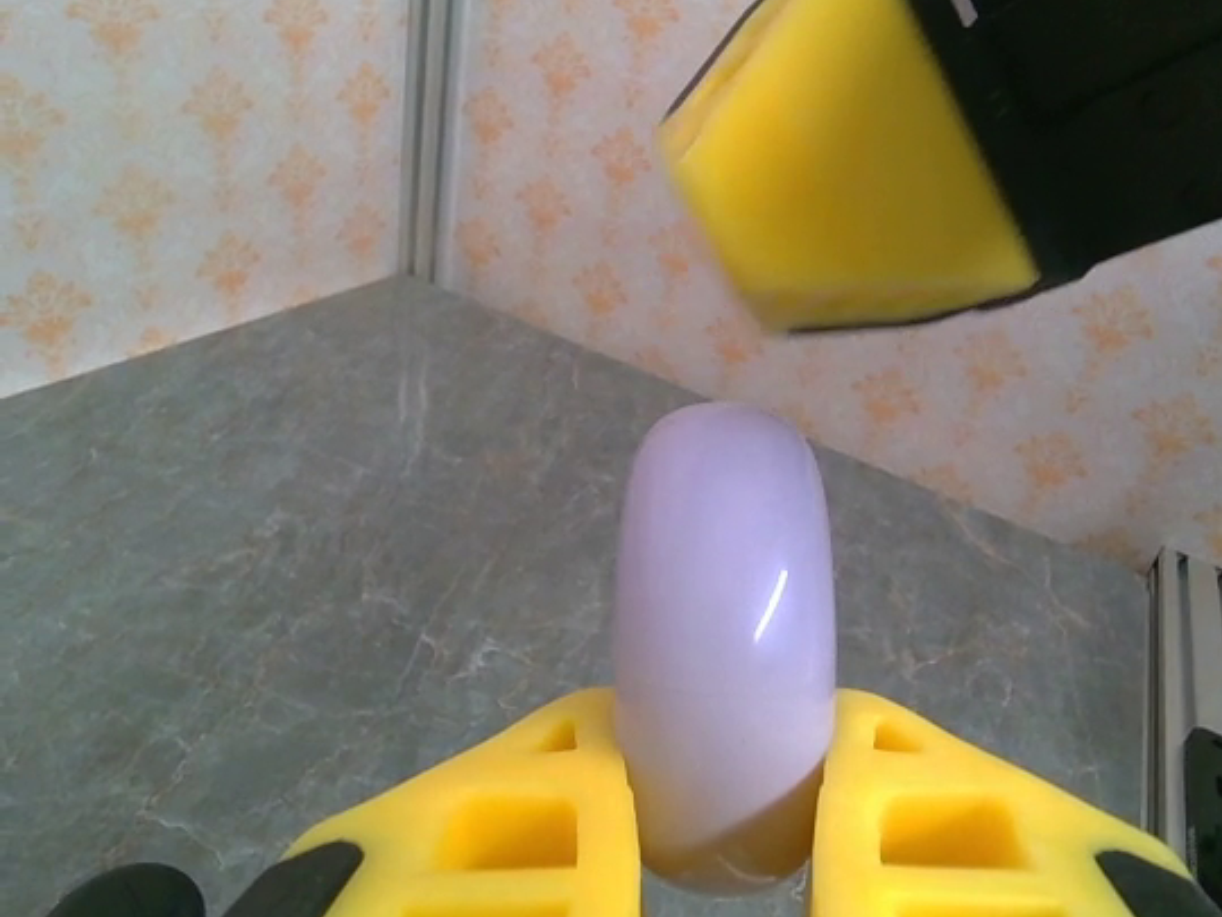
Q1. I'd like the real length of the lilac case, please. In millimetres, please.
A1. 43

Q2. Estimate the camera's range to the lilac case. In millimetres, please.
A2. 72

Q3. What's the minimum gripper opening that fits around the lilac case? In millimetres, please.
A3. 19

